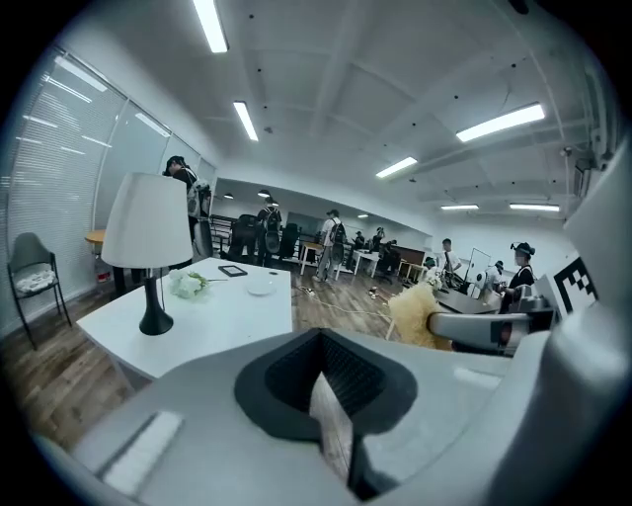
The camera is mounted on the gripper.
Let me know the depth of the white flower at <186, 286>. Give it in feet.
Estimated at 1.3ft.
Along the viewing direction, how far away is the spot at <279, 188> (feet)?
Around 12.9ft.
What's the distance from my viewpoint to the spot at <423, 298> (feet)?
It's 0.5ft away.
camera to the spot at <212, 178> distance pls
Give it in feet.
Estimated at 11.0ft.
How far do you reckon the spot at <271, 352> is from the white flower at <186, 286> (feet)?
Somewhere around 1.7ft.
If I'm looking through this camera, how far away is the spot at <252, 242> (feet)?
7.7ft, roughly.
